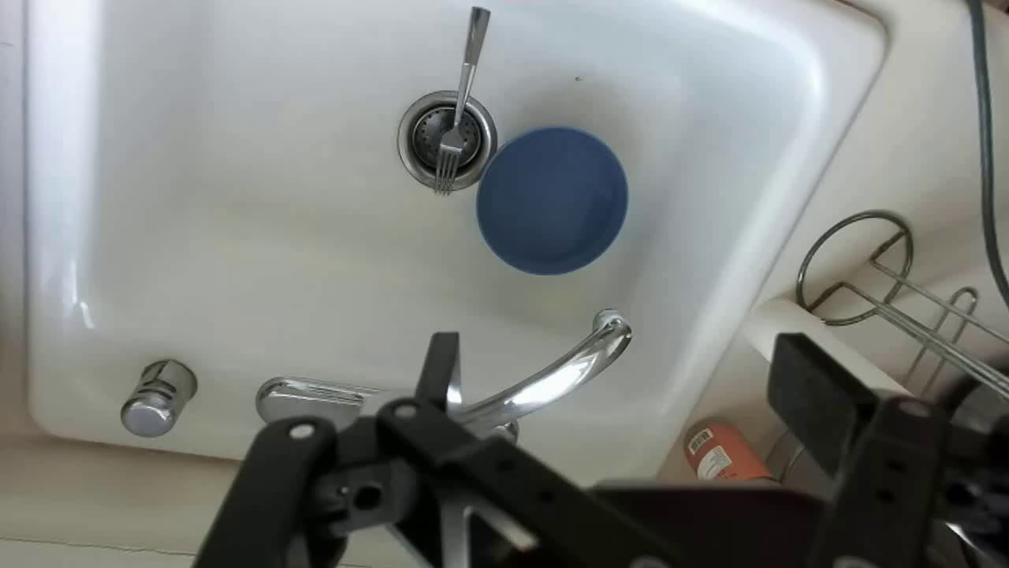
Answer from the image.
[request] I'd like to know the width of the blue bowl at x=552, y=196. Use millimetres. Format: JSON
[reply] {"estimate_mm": 170}
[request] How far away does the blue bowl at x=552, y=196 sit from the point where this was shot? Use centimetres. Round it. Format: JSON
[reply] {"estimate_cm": 67}
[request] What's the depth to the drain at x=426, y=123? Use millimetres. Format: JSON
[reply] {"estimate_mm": 652}
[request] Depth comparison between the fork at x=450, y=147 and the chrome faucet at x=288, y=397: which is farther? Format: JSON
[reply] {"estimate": "fork"}
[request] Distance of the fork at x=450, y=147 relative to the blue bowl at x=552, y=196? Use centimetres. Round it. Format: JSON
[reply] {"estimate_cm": 13}
